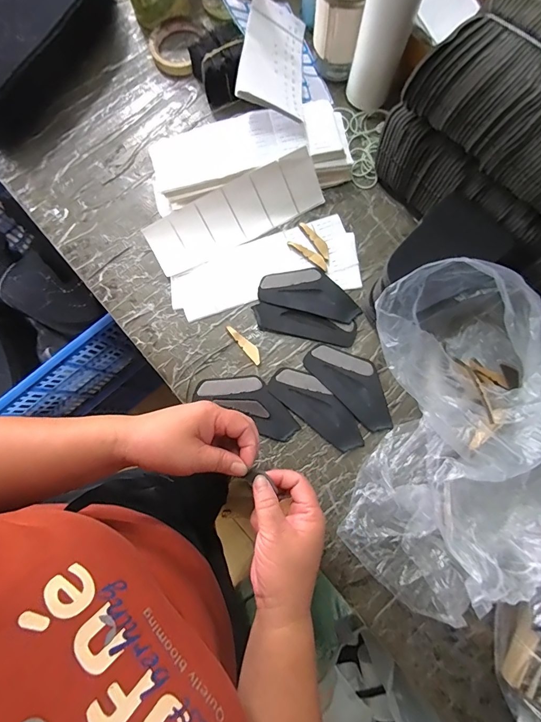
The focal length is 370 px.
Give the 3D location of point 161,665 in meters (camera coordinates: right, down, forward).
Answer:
(-0.064, 0.180, 0.221)

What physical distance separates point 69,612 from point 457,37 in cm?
56.8

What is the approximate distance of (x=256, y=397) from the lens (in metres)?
0.49

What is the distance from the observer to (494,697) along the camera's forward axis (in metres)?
0.42

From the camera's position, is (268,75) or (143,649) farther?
(268,75)

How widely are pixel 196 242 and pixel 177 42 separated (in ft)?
1.15

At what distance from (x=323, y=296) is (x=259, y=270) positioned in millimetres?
98

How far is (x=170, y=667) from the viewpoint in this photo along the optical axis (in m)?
0.22

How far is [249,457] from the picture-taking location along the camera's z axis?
35.1 centimetres

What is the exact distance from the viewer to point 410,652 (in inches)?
16.99

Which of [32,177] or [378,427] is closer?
[378,427]

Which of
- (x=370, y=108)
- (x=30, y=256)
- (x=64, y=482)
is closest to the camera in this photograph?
(x=64, y=482)

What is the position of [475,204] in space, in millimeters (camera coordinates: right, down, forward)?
(247, -189, 440)

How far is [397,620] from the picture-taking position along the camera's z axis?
44.0 cm

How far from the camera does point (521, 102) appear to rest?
0.35 meters

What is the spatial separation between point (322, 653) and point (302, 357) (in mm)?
413

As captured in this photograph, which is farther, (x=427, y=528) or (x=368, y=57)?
(x=368, y=57)

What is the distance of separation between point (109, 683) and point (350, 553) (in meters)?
0.32

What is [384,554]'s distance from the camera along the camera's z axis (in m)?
0.45

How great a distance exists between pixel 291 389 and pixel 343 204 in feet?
0.93

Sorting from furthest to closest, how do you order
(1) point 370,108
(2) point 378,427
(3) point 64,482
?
(1) point 370,108
(2) point 378,427
(3) point 64,482

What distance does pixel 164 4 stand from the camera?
55.2 centimetres

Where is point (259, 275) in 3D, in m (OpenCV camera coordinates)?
(-0.015, -0.122, 0.518)
